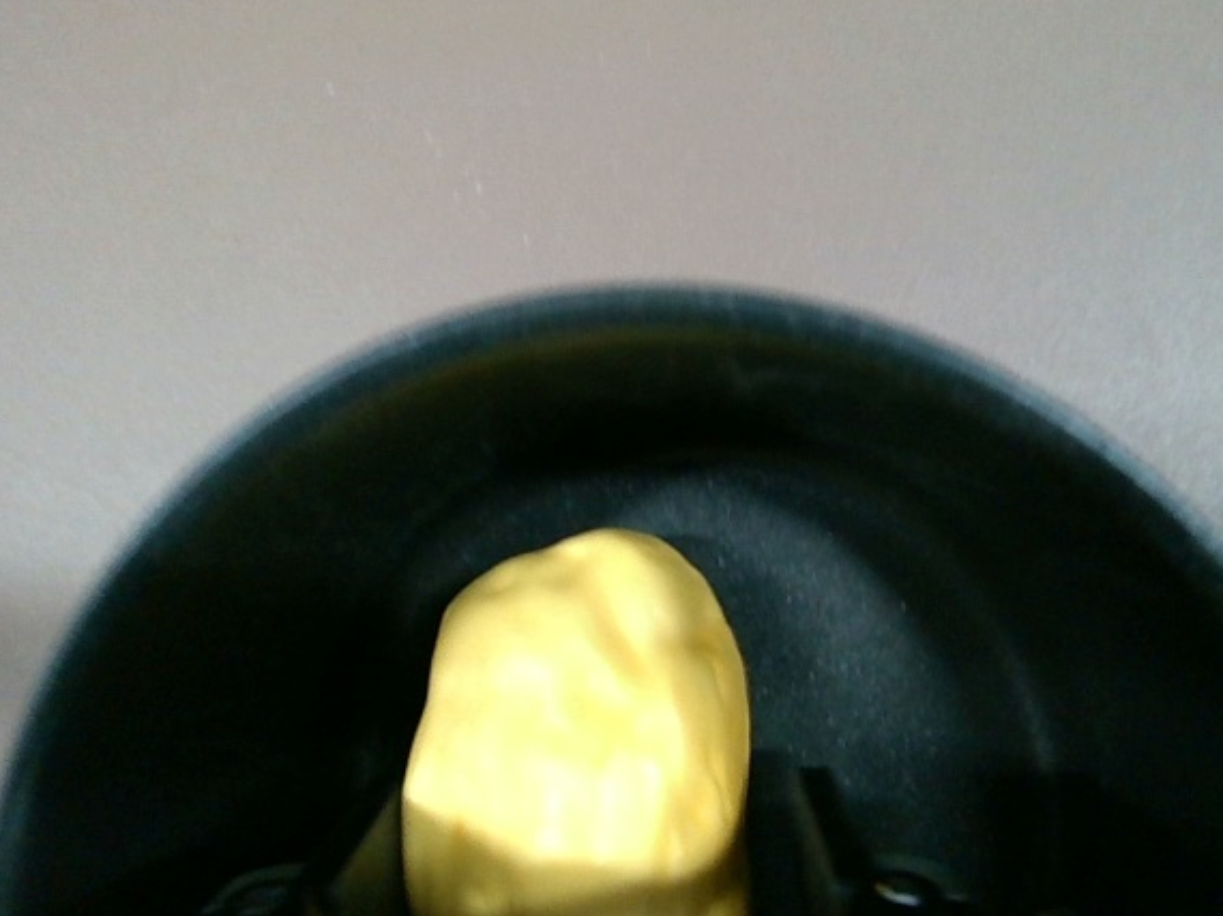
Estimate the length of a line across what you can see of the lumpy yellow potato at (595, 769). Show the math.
Actual span ≈ 5.5 cm
Endpoints: (406, 769), (747, 769)
Apparent span = 747 - 406 = 341 px
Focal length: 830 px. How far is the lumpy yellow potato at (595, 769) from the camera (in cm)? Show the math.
Depth = focal length · actual span / apparent span = 830 · 5.5 / 341 = 13.4 cm
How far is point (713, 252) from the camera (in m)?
0.18
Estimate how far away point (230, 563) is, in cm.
11.5
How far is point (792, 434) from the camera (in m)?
0.14
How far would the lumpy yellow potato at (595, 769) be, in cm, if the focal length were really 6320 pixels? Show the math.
Depth = focal length · actual span / apparent span = 6320 · 5.5 / 341 = 101.9 cm
